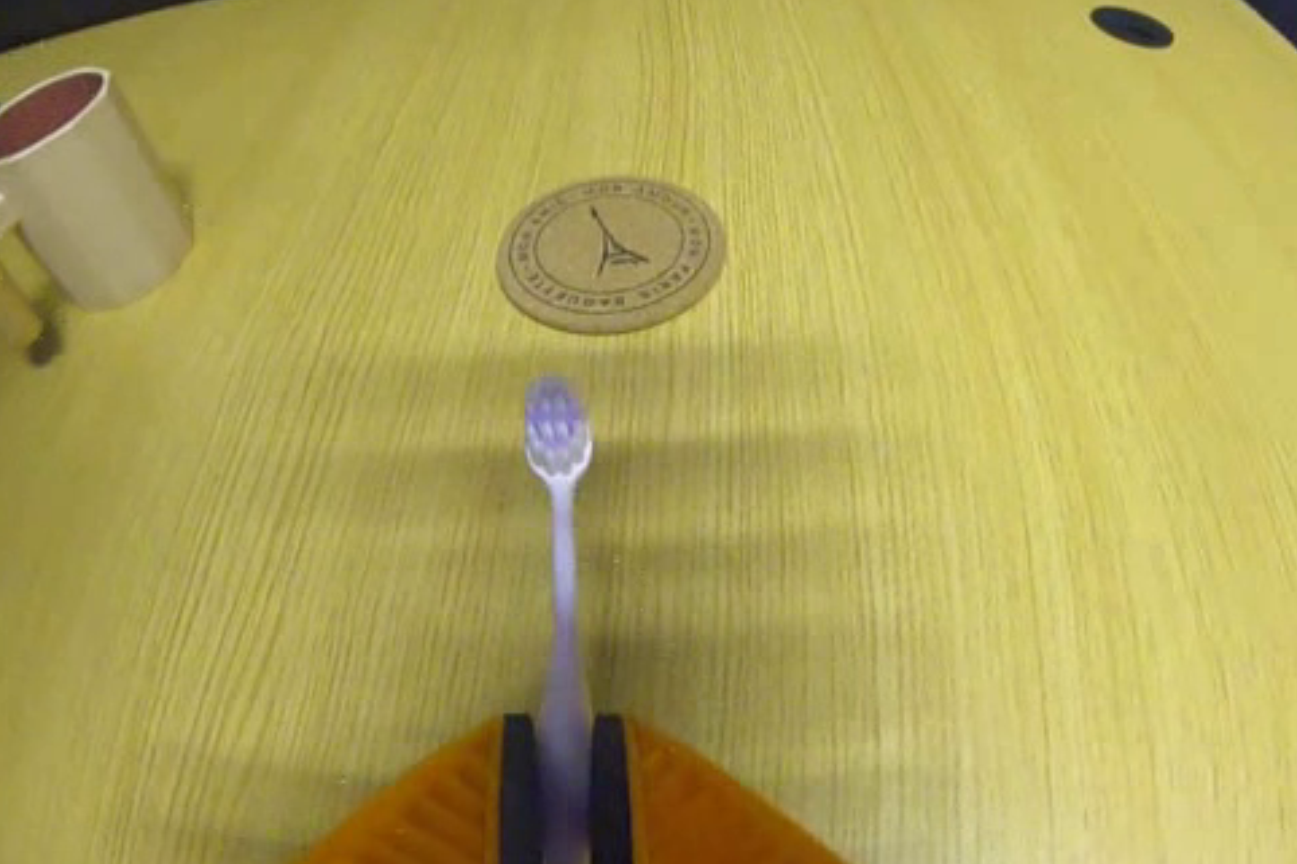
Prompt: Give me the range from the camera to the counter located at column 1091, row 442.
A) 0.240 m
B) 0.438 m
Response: A

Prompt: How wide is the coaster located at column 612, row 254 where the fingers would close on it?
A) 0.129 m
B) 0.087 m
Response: B

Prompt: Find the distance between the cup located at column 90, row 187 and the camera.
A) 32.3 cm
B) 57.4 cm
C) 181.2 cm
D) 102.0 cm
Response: A

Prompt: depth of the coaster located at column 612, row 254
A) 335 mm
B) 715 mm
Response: A

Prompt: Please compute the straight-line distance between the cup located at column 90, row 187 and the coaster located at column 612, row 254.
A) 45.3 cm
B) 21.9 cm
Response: B

